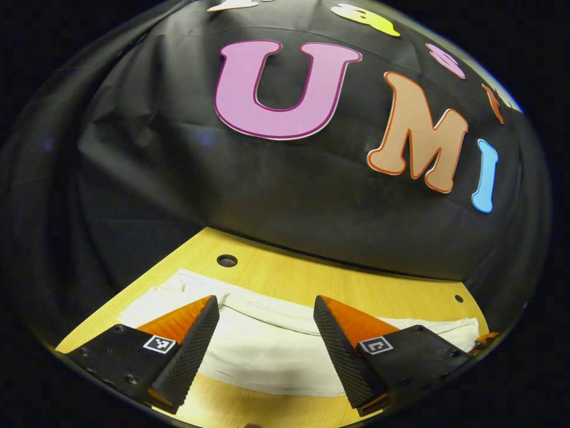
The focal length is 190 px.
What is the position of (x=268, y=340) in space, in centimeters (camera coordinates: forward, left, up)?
(22.7, 2.0, -21.8)

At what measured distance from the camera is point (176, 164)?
1.293 feet

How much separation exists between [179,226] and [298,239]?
0.34 m

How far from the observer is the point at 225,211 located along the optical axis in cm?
44.3

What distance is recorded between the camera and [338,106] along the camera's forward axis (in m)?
0.27

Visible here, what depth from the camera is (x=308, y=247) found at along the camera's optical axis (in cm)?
44.6

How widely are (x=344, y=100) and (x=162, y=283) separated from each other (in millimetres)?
499

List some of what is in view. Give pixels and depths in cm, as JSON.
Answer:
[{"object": "yellow table", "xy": [305, 279], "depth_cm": 38.9}, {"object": "white trousers", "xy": [263, 351], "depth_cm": 20.8}]

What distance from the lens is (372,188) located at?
341 millimetres

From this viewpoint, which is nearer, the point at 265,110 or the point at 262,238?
the point at 265,110

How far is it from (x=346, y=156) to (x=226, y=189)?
0.869ft

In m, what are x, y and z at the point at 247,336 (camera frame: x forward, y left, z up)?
(0.230, 0.052, -0.211)

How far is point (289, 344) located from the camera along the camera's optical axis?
8.93 inches

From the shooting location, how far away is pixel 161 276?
11.65 inches

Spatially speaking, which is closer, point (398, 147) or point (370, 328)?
point (370, 328)

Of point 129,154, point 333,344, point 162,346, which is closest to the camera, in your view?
point 162,346

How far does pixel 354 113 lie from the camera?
0.901 feet

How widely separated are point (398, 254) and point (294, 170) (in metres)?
0.34
